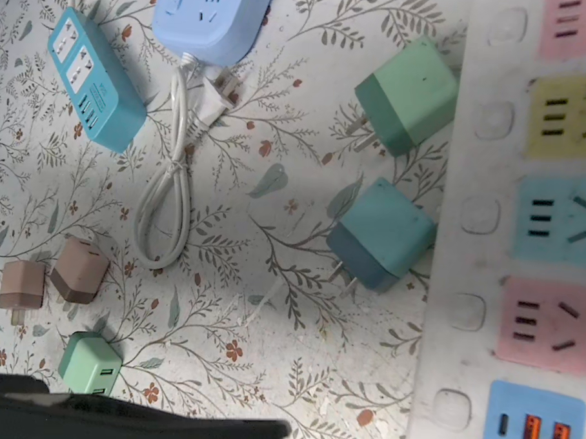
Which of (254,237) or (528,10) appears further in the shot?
(254,237)

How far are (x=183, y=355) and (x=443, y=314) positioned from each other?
0.658 ft

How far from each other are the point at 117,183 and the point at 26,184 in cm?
17.3

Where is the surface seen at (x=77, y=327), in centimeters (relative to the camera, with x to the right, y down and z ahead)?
(-20.6, 9.7, 39.5)

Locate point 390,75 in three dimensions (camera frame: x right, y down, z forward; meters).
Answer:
(0.052, -0.072, 0.251)

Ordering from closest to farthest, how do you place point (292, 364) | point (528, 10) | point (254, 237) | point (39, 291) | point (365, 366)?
point (528, 10) < point (365, 366) < point (292, 364) < point (254, 237) < point (39, 291)

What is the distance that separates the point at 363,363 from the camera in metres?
0.248

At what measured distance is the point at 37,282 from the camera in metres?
0.429

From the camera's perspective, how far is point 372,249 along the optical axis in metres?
0.232

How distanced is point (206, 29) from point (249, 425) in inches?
11.76

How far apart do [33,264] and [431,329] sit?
1.320ft

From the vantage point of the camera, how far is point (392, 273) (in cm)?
22.9

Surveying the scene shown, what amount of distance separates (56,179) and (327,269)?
1.125 ft

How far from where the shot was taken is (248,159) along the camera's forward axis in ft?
1.076

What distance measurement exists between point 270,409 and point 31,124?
17.51 inches

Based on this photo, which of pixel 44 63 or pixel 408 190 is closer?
pixel 408 190

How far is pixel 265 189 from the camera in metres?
0.314

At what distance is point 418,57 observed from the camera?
246mm

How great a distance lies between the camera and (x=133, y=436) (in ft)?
0.303

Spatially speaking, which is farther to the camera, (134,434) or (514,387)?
(514,387)

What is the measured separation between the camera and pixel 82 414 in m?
0.094

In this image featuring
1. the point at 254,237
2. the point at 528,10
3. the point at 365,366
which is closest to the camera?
the point at 528,10

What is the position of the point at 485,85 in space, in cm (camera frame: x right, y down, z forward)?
(9.0, -5.8, 22.0)
